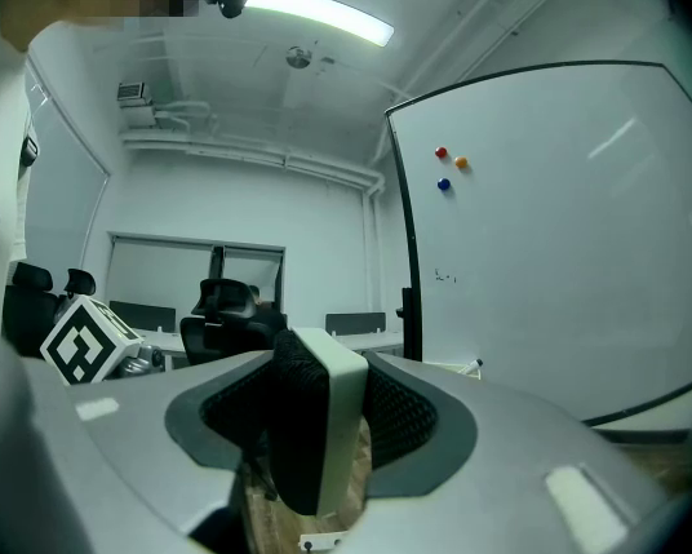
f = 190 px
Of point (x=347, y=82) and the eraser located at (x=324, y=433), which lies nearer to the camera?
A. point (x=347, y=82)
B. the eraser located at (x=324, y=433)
B.
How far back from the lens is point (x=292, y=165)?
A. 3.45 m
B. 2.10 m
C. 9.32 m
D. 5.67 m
B.
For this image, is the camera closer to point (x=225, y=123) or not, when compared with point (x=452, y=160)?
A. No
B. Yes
A.
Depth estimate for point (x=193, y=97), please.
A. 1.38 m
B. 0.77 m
A.
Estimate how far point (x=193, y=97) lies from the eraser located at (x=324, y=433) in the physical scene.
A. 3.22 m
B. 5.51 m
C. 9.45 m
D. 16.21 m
A.
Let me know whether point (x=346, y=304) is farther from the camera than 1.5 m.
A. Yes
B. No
A.
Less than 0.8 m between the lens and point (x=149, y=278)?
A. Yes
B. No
B.
